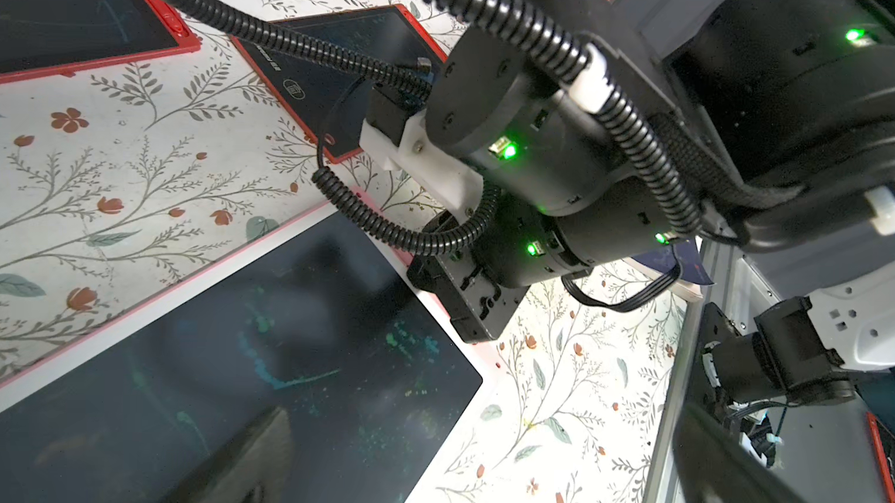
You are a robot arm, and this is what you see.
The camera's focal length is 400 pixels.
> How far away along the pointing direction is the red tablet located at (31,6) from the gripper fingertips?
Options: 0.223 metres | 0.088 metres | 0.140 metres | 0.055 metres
0.223 metres
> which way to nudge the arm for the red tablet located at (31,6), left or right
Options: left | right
left
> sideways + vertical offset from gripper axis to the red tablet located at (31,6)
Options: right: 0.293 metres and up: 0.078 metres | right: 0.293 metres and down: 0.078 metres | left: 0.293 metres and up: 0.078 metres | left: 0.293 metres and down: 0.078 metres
left: 0.293 metres and up: 0.078 metres
